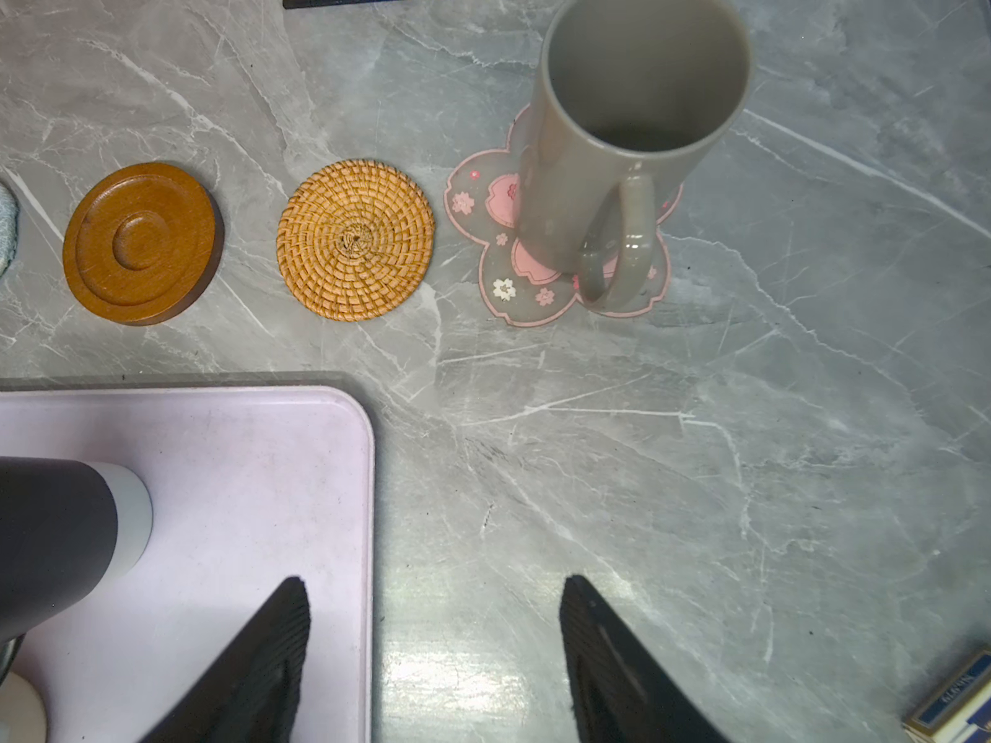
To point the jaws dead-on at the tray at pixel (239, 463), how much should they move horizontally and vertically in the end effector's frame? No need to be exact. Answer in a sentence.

It's 120 mm to the left and 86 mm down in the gripper's frame.

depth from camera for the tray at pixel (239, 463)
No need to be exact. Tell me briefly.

Estimated at 263 mm.

